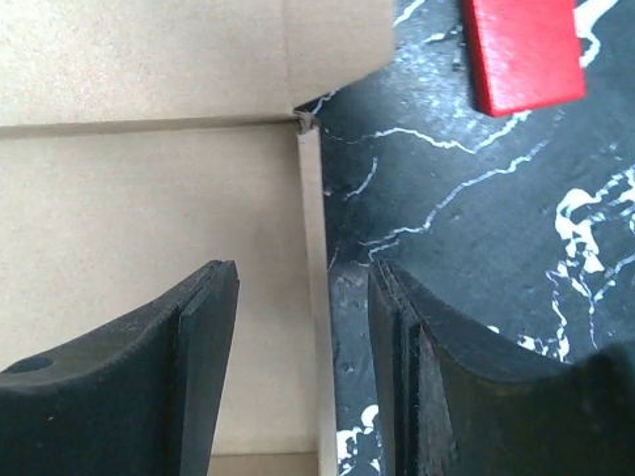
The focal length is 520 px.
- Tell me how far into the scene the small red block located at [516, 0] sits, measured from the camera.
- I'd say 13.8 centimeters.
- How far does the camera sit from pixel [490, 43]?
- Maybe 14.2 centimeters.
- Estimate the camera's range to pixel [123, 50].
- The camera is 13.1 centimeters from pixel [123, 50].
- From this vantage point, how far off is pixel [182, 262]?
- I'd estimate 18.3 centimeters.
- From where this photo was taken, how far away is pixel [157, 147]?
- The depth is 17.0 centimeters.
- Say the depth of pixel [541, 220].
- Around 17.3 centimeters.
- Measure the straight-line distance from the small red block located at [516, 0] to pixel [157, 147].
- Around 11.8 centimeters, point to point.
- Where along the depth axis is pixel [7, 305], counting from the camera?
- Its depth is about 19.2 centimeters.
